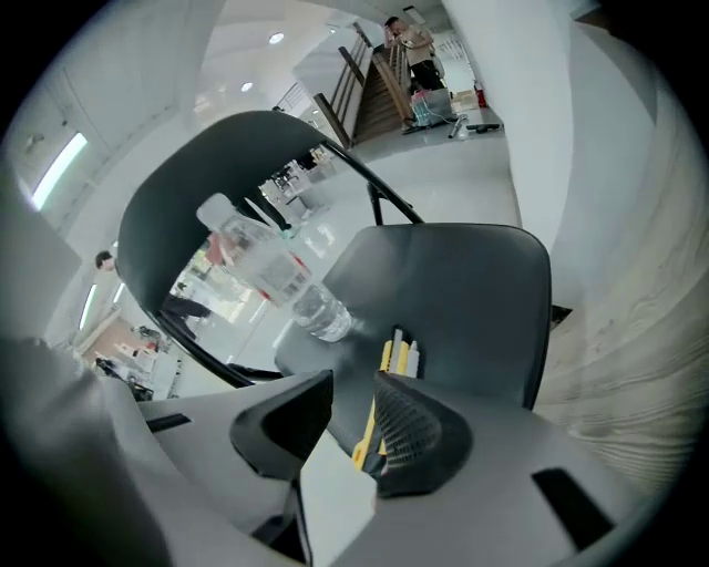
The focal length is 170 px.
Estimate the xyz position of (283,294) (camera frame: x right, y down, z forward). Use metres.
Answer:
(-0.074, 0.007, 0.163)

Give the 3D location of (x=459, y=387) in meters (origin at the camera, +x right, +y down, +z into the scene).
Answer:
(0.103, 0.099, 0.135)

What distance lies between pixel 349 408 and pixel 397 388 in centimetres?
13.5

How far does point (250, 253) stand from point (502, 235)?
1.089ft

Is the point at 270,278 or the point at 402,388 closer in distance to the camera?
the point at 402,388

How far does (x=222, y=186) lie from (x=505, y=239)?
45.3cm

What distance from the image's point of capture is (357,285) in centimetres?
30.3

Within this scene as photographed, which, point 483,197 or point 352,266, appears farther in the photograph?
point 483,197

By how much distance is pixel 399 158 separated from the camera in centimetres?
119.0

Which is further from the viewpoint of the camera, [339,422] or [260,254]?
[339,422]

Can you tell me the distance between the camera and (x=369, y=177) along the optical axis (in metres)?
0.306

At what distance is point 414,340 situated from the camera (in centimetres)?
18.9

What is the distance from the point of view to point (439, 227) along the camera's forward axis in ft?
0.931

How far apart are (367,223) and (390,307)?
3.990 feet

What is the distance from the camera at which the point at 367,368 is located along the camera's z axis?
19.7 cm

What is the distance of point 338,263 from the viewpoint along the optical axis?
0.386m

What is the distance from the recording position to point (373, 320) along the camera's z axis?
23.6 cm
